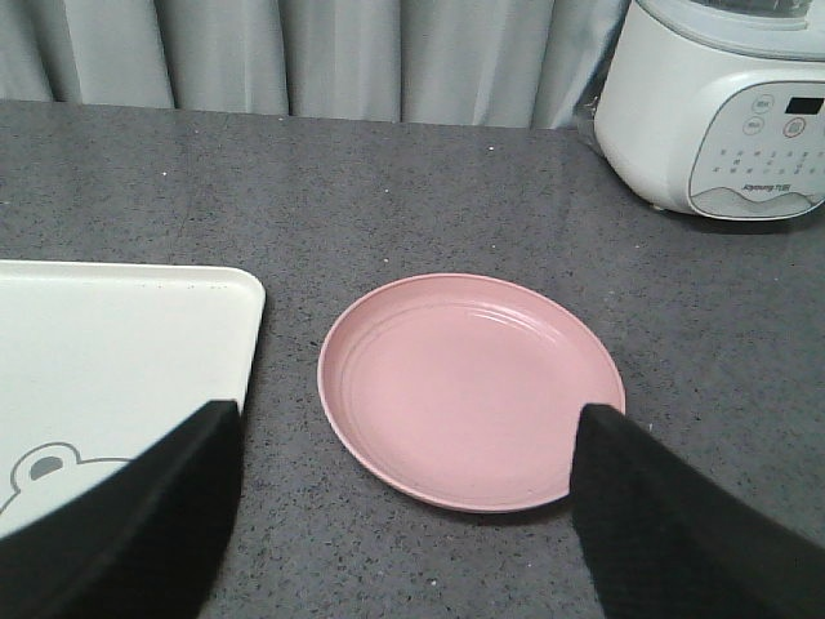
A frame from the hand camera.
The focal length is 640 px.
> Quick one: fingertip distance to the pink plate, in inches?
13
